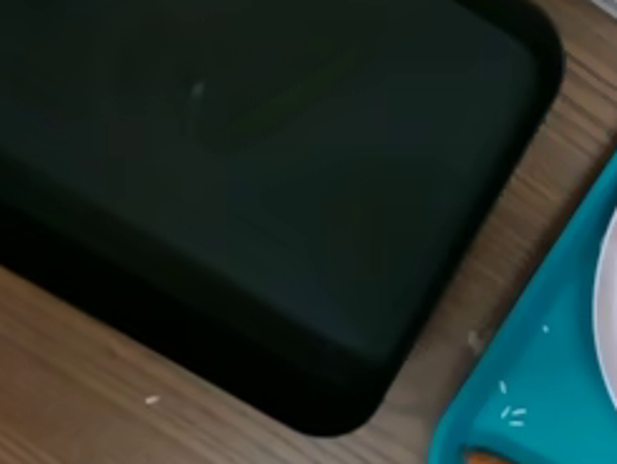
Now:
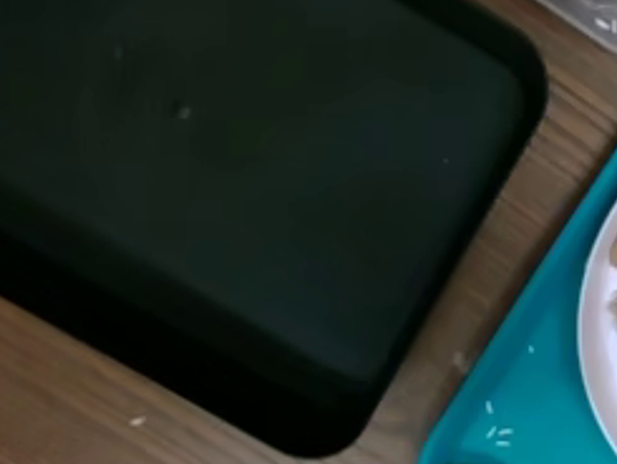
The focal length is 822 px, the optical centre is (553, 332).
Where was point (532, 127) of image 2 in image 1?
[548, 104]
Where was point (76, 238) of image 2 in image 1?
[90, 216]
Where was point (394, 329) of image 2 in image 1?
[407, 308]
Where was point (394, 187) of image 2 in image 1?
[408, 165]
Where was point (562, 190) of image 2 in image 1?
[578, 168]
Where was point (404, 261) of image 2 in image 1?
[418, 239]
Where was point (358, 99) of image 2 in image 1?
[372, 75]
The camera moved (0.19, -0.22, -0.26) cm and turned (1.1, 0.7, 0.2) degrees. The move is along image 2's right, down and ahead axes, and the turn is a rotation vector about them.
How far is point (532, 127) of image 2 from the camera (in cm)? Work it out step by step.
Same point in image 1: (548, 104)
Lens distortion: small
Without the rotation = (548, 104) rotated by (-1.1, -0.7, -0.2) degrees = (537, 121)
Disparity in y = 121 - 127 = -6 px, too small to triangulate
Depth by eye ~ 33.8 cm
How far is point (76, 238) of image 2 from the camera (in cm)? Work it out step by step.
Same point in image 1: (90, 216)
Lens distortion: small
Without the rotation = (90, 216) rotated by (-1.1, -0.7, -0.2) degrees = (77, 233)
Disparity in y = 233 - 238 = -5 px, too small to triangulate
Depth by eye ~ 34.7 cm
